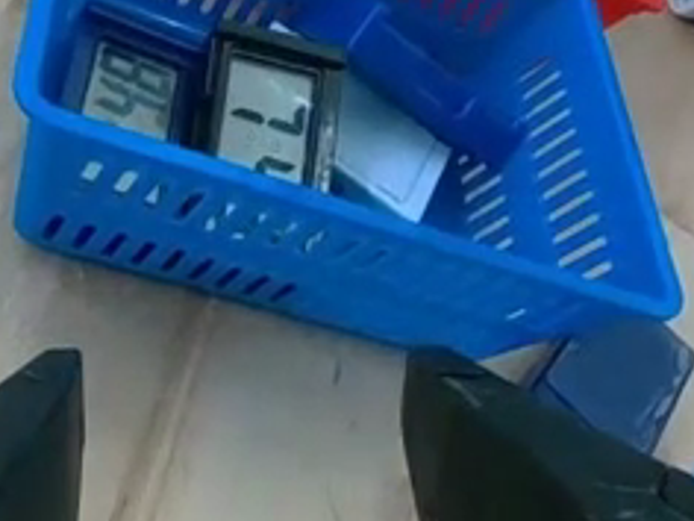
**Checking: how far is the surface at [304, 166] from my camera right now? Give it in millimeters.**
236 millimeters

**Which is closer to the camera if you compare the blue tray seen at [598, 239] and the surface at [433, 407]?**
The surface at [433, 407]

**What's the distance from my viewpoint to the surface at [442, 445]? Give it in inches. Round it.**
4 inches

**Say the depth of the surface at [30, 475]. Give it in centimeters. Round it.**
7 centimeters

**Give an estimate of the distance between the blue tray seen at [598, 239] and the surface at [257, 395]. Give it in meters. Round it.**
0.09 meters

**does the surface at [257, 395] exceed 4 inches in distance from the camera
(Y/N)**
Y

